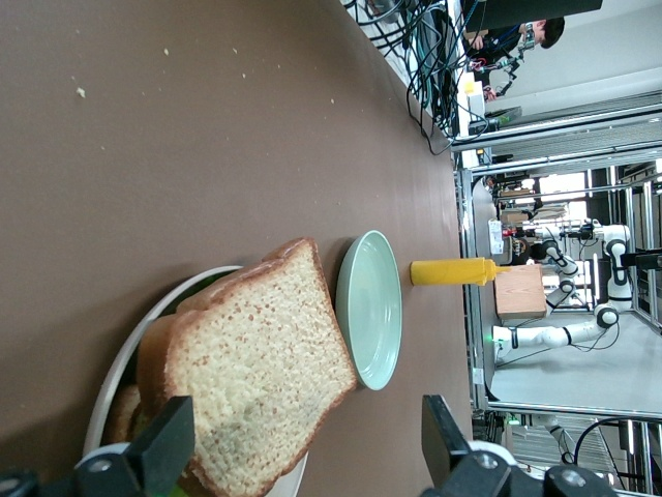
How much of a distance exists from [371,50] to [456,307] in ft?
2.93

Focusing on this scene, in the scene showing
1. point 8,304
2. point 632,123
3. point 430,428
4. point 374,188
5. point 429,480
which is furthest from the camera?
point 632,123

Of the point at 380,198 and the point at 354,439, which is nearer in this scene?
the point at 354,439

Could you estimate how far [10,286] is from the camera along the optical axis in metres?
0.17

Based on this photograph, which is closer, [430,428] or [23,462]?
[430,428]

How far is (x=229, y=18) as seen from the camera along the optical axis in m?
0.32

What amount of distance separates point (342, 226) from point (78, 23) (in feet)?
1.09

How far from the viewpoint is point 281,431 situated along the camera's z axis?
220mm

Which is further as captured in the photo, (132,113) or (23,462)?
(132,113)

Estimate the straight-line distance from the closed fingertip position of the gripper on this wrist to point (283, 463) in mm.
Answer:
77

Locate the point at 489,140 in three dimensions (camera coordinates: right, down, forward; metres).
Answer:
(0.535, -0.388, 1.375)

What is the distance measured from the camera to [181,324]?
0.608 ft

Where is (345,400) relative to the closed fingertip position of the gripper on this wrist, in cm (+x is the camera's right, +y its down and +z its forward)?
(2.4, 11.0, 30.3)

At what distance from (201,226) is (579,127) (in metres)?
1.30

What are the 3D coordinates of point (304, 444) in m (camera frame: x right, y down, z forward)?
(-0.018, 0.112, 0.234)

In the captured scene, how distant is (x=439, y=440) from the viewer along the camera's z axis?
0.12 meters

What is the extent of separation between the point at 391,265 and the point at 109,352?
0.43m

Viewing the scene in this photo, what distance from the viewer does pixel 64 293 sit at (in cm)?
18.9

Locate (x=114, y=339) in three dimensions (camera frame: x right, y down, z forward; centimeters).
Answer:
(-11.7, 4.6, 21.1)

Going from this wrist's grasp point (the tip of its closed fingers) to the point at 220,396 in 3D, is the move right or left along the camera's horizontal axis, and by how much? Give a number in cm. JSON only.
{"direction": "left", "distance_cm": 4.4}

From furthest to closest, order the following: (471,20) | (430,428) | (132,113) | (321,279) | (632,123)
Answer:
1. (632,123)
2. (471,20)
3. (321,279)
4. (132,113)
5. (430,428)

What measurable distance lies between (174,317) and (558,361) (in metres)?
2.92

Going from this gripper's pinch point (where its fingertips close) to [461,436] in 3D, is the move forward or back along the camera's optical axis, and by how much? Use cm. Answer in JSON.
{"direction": "back", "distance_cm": 4.5}

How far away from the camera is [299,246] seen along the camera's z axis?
0.26m

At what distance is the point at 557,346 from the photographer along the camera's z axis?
250.3 cm

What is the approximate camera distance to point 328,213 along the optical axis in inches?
18.03

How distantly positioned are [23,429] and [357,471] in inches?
15.63
